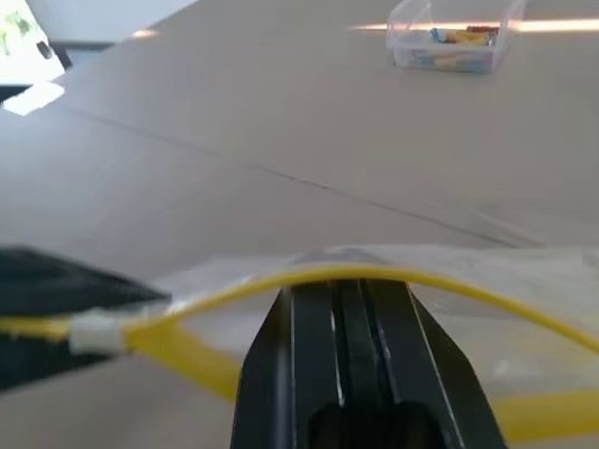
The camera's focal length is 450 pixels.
the spot at pixel 302,326 depth from viewpoint:
2.7 inches
the spot at pixel 378,330 distance from the spot at pixel 457,31:
16.3 inches
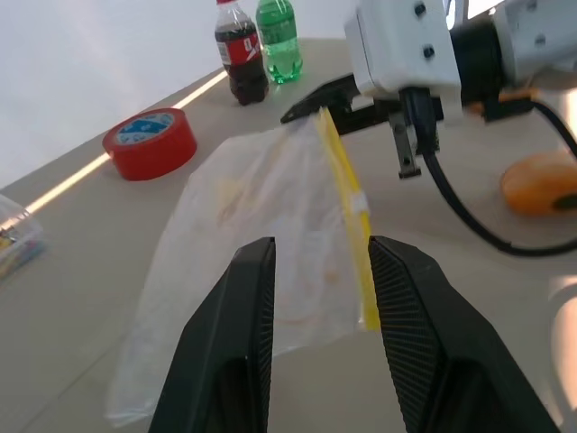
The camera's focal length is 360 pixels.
the spot at pixel 546,70 depth from viewpoint:
7.3 inches
the spot at pixel 138,163 distance from the spot at pixel 425,89:
13.9 inches
